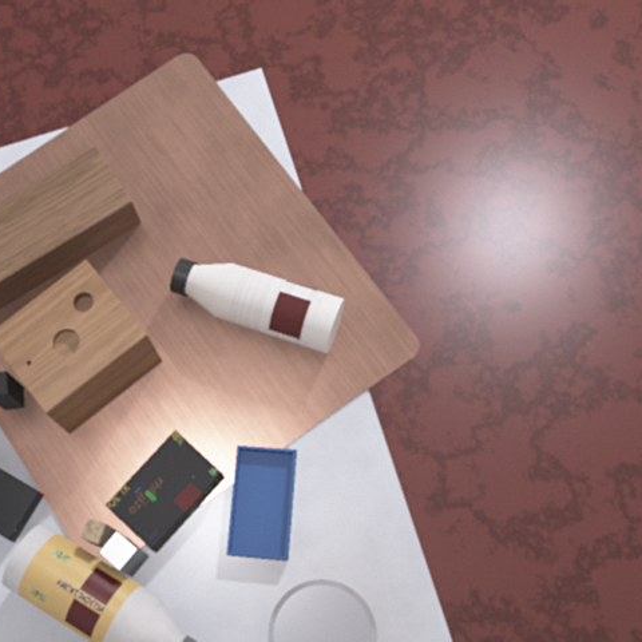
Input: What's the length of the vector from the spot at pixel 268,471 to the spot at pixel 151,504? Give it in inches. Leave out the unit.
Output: 3.8
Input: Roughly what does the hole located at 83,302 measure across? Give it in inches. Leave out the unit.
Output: 0.6
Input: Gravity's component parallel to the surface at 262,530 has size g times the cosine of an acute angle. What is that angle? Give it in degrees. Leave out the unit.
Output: 90
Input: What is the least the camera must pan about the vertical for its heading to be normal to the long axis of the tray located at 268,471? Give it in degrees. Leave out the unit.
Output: 86
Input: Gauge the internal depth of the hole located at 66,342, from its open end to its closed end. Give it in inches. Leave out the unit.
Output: 0.3
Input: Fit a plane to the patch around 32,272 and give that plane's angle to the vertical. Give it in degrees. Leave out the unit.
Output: 0
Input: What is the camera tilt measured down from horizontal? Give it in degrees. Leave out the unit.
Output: 73
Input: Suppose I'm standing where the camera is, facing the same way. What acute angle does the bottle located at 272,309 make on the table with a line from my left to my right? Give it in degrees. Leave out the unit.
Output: 19
